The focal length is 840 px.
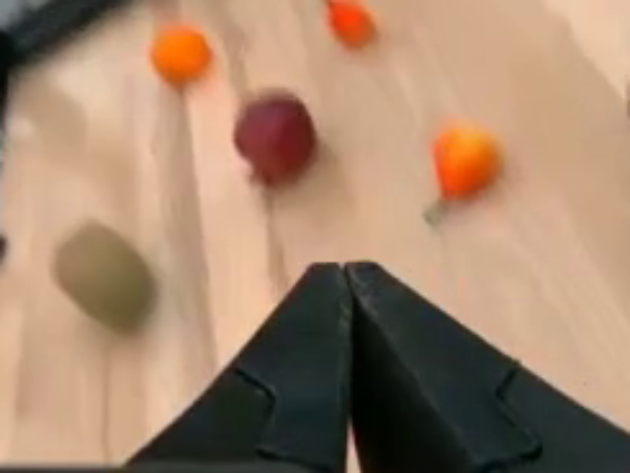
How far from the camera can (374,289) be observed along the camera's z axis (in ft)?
0.322

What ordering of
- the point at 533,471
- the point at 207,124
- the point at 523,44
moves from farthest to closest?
the point at 207,124
the point at 523,44
the point at 533,471

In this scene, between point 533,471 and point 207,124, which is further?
point 207,124

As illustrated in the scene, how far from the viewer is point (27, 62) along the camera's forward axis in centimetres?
75.2

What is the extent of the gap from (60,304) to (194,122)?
0.496ft

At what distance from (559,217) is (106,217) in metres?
0.302

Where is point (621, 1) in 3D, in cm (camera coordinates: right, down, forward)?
(16.1, -12.5, 44.1)

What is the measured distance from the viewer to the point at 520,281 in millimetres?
378

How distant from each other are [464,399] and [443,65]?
428 millimetres

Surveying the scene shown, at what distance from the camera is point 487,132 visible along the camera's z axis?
43.5 centimetres

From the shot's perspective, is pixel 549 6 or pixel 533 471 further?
pixel 549 6

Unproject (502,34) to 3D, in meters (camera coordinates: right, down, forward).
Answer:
(0.105, -0.114, 0.470)

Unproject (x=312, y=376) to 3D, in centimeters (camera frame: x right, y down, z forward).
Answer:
(0.0, 1.2, 7.4)

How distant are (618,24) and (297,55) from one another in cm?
20.9

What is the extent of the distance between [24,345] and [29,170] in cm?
17.4

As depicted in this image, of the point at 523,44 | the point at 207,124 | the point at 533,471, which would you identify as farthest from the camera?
the point at 207,124

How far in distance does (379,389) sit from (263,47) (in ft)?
1.702

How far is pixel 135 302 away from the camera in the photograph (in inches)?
18.58

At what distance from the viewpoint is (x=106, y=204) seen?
563mm

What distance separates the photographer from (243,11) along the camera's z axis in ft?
2.042

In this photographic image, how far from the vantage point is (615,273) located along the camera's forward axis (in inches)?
14.14

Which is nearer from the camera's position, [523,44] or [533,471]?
[533,471]

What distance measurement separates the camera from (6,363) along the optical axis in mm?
518
